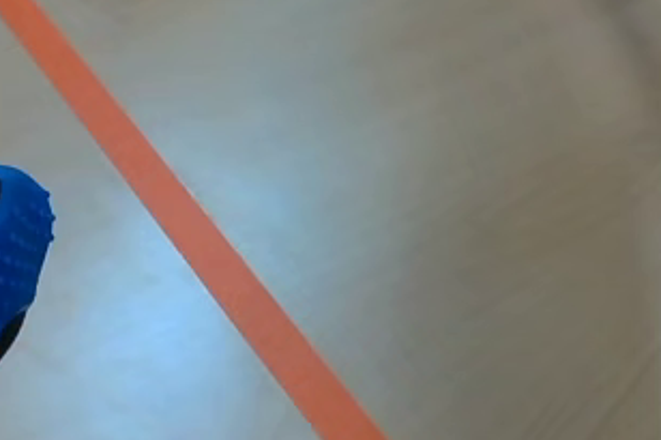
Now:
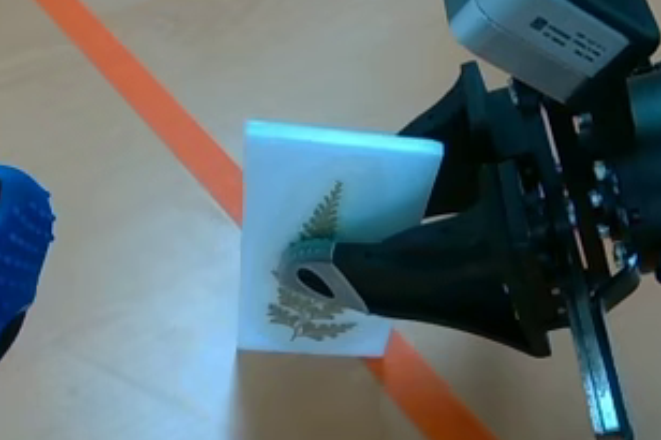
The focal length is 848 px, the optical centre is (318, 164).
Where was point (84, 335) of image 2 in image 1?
out of view
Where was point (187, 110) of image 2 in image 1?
[101, 75]
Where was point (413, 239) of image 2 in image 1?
moved
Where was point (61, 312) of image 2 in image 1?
out of view
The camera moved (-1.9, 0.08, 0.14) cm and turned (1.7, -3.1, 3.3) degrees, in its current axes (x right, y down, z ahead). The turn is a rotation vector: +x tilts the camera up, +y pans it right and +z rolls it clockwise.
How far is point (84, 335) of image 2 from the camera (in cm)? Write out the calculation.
In image 1: out of view, so can't triangulate
Depth ~ 30.4 cm
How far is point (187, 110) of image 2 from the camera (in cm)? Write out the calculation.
In image 1: (101, 75)
Lens distortion: small
Corrected for the turn = (101, 75) rotated by (-1.7, 3.1, -3.3) degrees = (146, 112)
Shift in x = 146 - 187 = -41 px
Pixels from centre = 146 - 318 = -172 px
Depth = (focal length * move right - pixels from centre * move ahead) / shift = (848 * (-1.9) - (-172) * 0.14) / (-41) = (-1611.2 - (-24.08)) / (-41) = -1587.12 / (-41) = 38.7 cm
